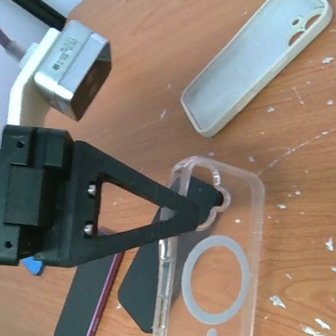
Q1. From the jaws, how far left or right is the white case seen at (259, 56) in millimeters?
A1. 86 to the right

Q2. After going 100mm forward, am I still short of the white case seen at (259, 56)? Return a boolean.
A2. True

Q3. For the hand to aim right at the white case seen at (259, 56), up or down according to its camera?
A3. up

